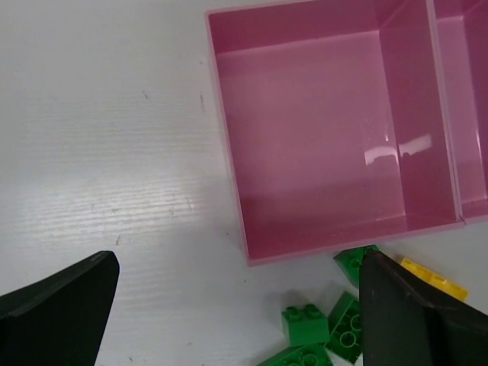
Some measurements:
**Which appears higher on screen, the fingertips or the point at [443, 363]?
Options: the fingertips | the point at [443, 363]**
the fingertips

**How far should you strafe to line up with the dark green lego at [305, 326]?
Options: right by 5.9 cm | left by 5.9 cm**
right by 5.9 cm

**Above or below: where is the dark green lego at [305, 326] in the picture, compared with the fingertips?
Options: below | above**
below

